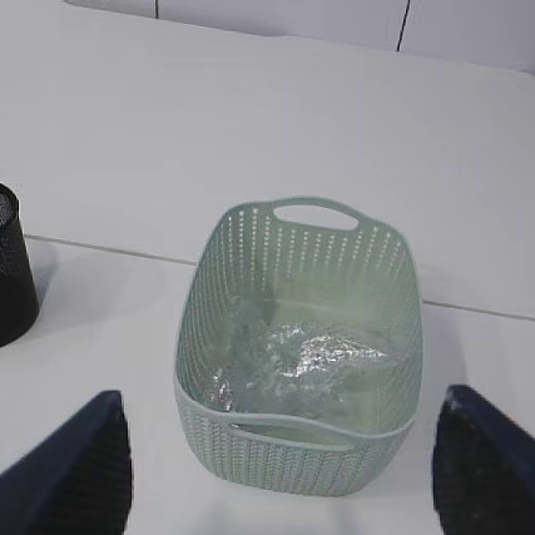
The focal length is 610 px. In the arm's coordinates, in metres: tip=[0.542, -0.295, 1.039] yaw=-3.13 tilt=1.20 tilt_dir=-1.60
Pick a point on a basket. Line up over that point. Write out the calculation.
Basket: at (303, 362)
Where the gripper would land: below the image
Offset right in the image ≈ 0.046 m
Offset up in the image ≈ 0.191 m
Image right, in the arm's axes = (cos(yaw), sin(yaw)) = (cos(-3.13), sin(-3.13)) = (-1.000, -0.012)
Image up, in the arm's axes = (-sin(yaw), cos(yaw)) = (0.012, -1.000)
Move = offset right × image right + offset up × image up = 0.046 × (-1.000, -0.012) + 0.191 × (0.012, -1.000) = (-0.044, -0.192) m
New position = tip + move = (0.542, -0.295) + (-0.044, -0.192) = (0.498, -0.487) m
Length of the move = √((-0.044)² + (-0.192)²) = 0.197 m
Lined up before the move (within 0.02 m)? 0.197 ≥ 0.02, so no
